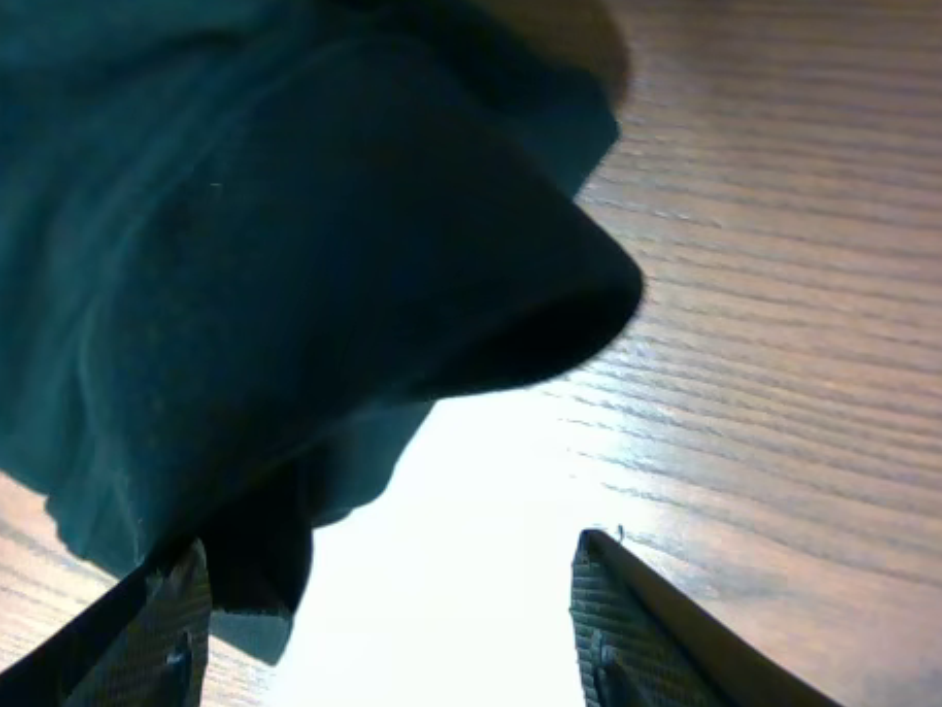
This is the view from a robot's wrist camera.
- To line the hand up with the fabric at (137, 145), how far left or right, and how far up or down, in metres?
- Left: 0.050 m / up: 0.051 m
- Estimate the distance between the camera and the fabric at (137, 145). In metres, please.
- 0.133 m
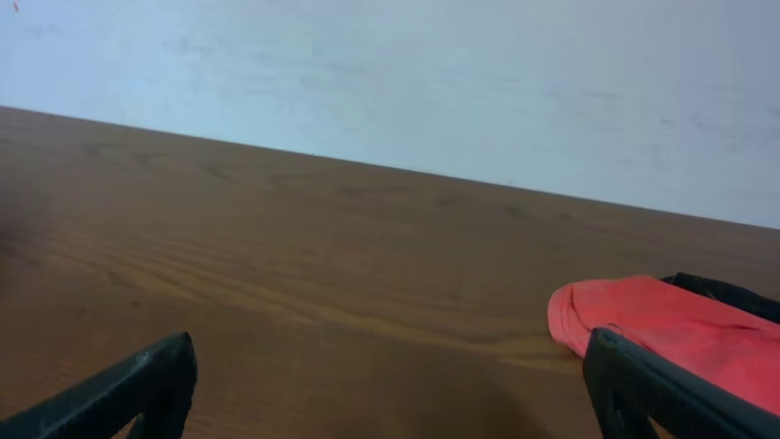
- Estimate the distance between the camera and the red garment at (711, 337). In metres, please.
- 0.309 m
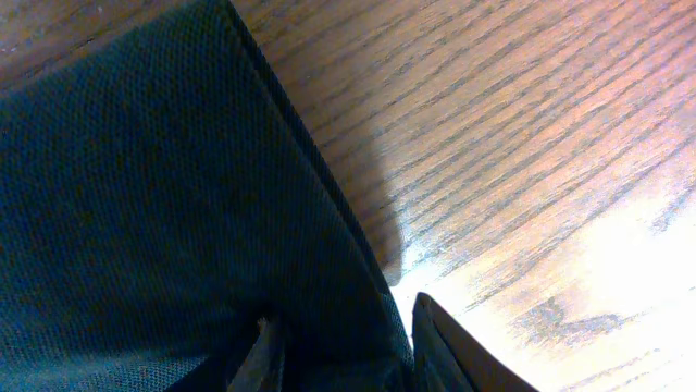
- Estimate the distance between the camera and the fabric at (182, 233). In metres, please.
- 0.082 m
